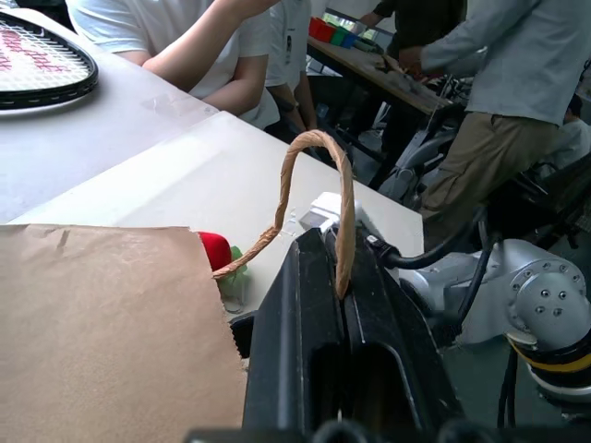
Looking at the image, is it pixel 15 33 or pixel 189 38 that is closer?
pixel 15 33

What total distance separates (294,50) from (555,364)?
3.581ft

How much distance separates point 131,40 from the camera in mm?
668

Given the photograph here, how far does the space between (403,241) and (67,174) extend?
1.318ft

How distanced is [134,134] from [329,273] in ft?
1.397

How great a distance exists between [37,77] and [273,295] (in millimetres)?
475

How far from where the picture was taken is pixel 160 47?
28.78 inches

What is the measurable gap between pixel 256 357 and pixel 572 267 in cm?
27.6

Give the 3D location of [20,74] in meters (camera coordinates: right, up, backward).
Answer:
(-0.303, 0.166, -0.395)

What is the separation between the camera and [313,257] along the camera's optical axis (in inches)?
3.03

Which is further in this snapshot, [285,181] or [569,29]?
[569,29]

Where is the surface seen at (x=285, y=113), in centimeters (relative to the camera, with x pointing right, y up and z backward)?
(-3.1, 34.4, -112.2)

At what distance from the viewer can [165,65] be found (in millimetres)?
634

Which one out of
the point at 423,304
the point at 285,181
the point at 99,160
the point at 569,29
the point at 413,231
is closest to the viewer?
the point at 285,181

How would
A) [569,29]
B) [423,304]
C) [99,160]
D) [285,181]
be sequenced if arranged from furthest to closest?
[569,29], [99,160], [423,304], [285,181]

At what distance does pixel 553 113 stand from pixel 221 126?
96.9 centimetres

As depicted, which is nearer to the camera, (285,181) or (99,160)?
(285,181)

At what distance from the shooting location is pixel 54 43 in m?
0.494

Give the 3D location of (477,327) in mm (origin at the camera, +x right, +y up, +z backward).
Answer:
(132, -75, -262)

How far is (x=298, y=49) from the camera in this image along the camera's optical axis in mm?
1138

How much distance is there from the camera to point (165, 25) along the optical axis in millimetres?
716

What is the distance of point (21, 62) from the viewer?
16.36 inches

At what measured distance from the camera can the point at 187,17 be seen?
73.6 centimetres
